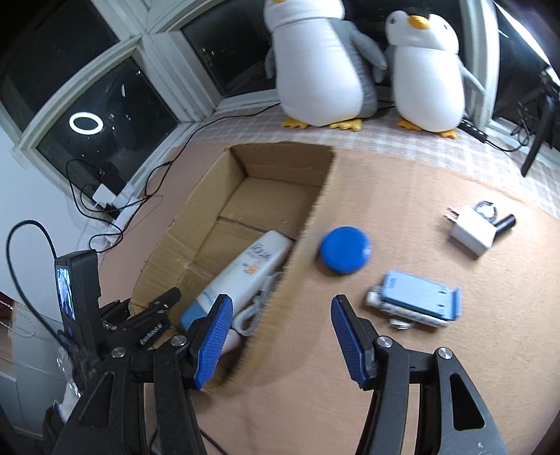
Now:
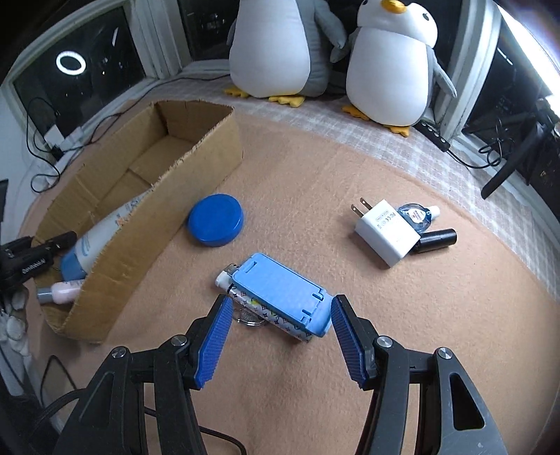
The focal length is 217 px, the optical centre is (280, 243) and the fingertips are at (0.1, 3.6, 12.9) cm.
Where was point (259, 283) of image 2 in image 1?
[404, 294]
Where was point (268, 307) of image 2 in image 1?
[414, 309]
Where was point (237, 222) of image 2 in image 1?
[368, 249]
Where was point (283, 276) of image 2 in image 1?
[417, 283]
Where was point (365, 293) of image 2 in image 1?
[469, 281]
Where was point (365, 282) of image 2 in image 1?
[467, 272]
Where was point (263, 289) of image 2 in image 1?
[408, 298]
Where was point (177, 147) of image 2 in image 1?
[270, 187]
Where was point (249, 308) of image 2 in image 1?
[400, 315]
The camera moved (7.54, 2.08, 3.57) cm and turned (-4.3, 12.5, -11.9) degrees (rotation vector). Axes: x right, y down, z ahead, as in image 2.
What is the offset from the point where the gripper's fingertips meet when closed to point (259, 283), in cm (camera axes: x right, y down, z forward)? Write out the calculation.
Same point in image 1: (404, 294)
Lens distortion: too large to triangulate
Estimated depth ~ 15.2 cm
Right of the camera = (x - centre x) * depth / focal length = (259 - 280) * 15.2 / 217 = -1.5 cm
Down from the camera = (y - centre y) * depth / focal length = (283 - 243) * 15.2 / 217 = 2.8 cm
Offset = (right, down, depth) - fingertips = (-1.5, 2.8, 15.2) - (0.1, 3.6, 12.9) = (-1.6, -0.8, 2.3) cm
Between the fingers? no
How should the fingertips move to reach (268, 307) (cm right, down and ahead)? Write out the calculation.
Same point in image 1: (414, 309)
Lens distortion: too large to triangulate
Estimated depth ~ 14.3 cm
Right of the camera ~ -0.8 cm
Down from the camera ~ 4.4 cm
Offset = (right, down, depth) - fingertips = (-0.8, 4.4, 14.3) - (0.1, 3.6, 12.9) = (-0.9, 0.8, 1.4) cm
Between the fingers? maybe
